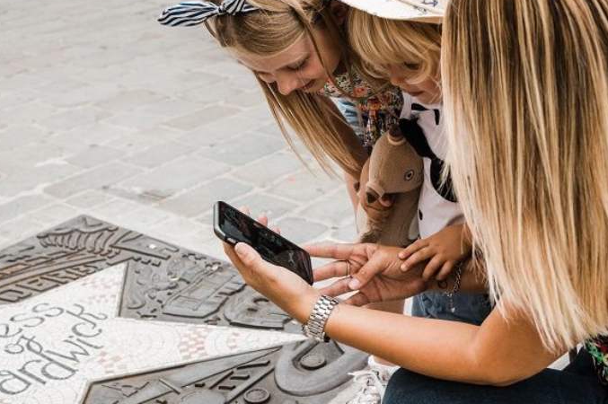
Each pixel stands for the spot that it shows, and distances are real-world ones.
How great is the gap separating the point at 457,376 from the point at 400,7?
77cm

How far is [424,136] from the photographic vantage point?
88.4 inches

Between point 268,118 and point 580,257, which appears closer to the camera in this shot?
point 580,257

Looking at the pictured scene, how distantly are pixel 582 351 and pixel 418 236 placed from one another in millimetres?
582

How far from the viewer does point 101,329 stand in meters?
3.04

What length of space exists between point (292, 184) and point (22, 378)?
168 centimetres

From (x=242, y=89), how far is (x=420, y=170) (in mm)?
3345

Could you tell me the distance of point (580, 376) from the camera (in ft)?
6.01

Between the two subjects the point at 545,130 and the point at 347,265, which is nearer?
the point at 545,130

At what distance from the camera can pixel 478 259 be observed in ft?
7.03

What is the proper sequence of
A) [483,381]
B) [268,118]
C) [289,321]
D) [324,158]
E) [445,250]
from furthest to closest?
[268,118] > [289,321] > [324,158] > [445,250] > [483,381]

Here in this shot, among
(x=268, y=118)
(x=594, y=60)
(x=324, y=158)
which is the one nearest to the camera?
(x=594, y=60)

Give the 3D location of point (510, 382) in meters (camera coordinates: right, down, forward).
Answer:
(0.38, 0.33, 1.68)

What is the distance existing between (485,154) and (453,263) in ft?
2.41

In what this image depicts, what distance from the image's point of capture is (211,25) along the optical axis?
2.21 m

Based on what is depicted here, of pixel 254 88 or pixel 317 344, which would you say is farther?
pixel 254 88

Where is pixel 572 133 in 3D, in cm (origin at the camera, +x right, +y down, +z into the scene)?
(41, -11, 141)

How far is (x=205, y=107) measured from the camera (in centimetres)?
521

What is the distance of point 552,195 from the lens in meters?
1.43

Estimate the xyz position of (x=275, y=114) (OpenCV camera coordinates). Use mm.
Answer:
(-77, -235, 2430)

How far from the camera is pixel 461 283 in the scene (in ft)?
7.25

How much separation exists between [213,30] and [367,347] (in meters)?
0.89

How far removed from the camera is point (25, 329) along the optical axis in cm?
305
